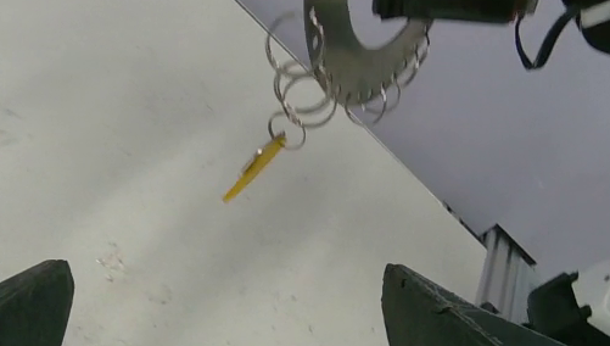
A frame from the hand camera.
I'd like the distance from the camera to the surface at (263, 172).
619 mm
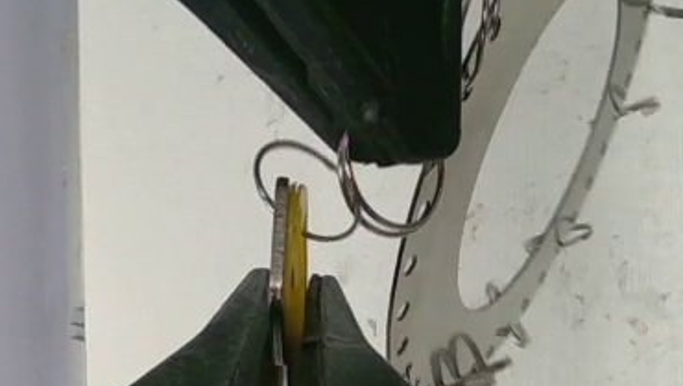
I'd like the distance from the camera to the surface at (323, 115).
127 mm
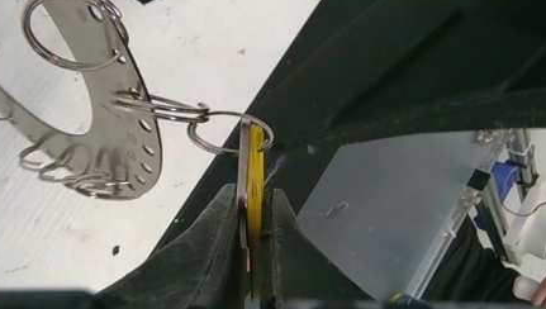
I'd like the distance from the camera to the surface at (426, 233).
785 mm
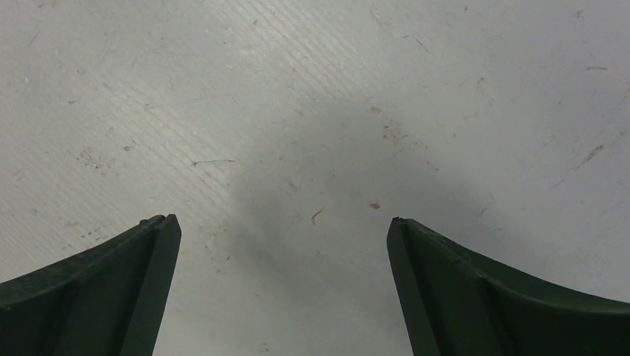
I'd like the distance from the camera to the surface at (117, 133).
190 mm
